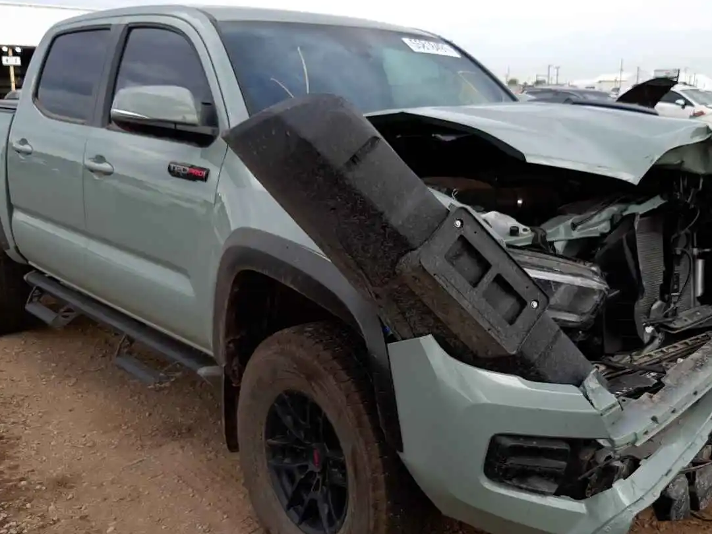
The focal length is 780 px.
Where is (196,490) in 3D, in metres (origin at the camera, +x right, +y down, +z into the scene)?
(-0.72, 1.01, 3.51)

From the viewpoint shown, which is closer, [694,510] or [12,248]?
[694,510]

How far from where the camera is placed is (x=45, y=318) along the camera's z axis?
4.66 m

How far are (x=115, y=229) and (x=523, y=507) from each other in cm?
242

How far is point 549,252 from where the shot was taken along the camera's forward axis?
8.32 feet

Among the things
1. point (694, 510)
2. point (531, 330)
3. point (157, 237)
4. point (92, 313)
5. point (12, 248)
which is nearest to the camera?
point (531, 330)

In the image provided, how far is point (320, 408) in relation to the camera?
2.69 metres

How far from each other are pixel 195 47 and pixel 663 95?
2397 millimetres

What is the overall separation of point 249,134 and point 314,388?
976 mm

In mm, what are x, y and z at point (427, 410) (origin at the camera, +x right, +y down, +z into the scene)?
(195, 392, 2112)

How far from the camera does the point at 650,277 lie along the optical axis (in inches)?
114

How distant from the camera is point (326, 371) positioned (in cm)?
252

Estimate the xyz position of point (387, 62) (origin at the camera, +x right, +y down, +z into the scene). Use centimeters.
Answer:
(15, -96, 368)

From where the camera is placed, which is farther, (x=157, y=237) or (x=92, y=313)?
(x=92, y=313)

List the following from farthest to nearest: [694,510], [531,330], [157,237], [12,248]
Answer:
1. [12,248]
2. [157,237]
3. [694,510]
4. [531,330]

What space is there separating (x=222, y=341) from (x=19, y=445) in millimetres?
1671

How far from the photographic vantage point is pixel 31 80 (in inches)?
187

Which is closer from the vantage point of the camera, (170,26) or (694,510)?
(694,510)

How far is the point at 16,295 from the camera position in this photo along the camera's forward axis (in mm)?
5410

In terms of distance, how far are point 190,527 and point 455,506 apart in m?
1.45

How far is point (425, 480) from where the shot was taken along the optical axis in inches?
87.5

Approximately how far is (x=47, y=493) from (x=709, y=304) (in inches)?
118

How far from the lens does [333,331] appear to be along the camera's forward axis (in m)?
2.66
